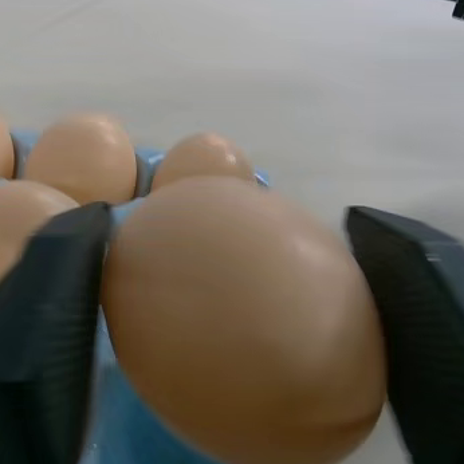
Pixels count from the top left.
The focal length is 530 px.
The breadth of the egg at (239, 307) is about 5.0 cm.
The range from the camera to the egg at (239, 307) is 7.5 cm.
